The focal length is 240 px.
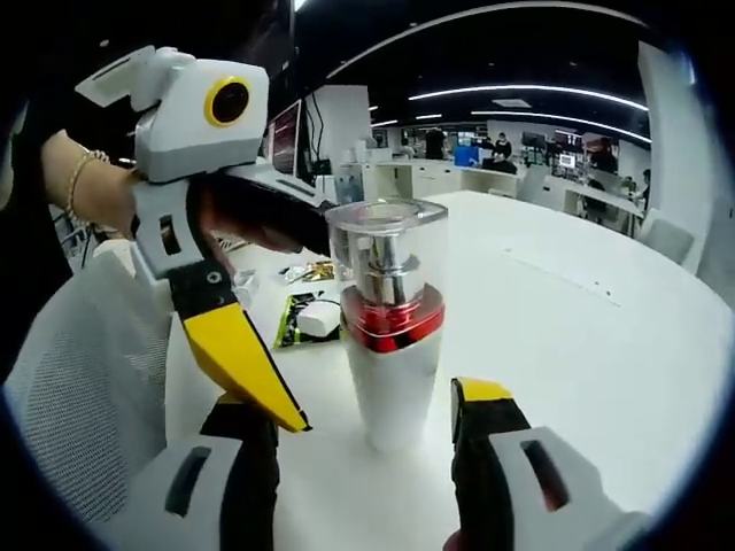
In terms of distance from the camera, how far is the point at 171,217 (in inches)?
3.34

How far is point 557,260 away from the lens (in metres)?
0.372

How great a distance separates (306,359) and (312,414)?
0.070 m

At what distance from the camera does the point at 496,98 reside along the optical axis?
3951mm

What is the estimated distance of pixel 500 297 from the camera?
29.9 cm

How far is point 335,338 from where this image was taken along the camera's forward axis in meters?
0.263

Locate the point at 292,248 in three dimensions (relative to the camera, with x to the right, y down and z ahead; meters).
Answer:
(-0.044, -0.017, 0.142)

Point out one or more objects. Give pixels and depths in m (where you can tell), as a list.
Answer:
- bottle (391, 333): 0.087 m
- mesh chair (80, 379)
- table (597, 333)

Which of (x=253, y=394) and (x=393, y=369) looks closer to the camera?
(x=253, y=394)

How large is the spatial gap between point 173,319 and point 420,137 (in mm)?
6066

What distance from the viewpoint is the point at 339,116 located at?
4.149 m

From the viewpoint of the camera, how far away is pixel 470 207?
754mm

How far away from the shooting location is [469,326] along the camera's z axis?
0.855 ft

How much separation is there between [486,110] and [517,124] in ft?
2.757

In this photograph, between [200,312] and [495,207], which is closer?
[200,312]

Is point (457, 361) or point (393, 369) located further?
point (457, 361)

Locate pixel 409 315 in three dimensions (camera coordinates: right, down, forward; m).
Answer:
(0.016, 0.014, 0.087)

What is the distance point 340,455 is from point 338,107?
5.338m
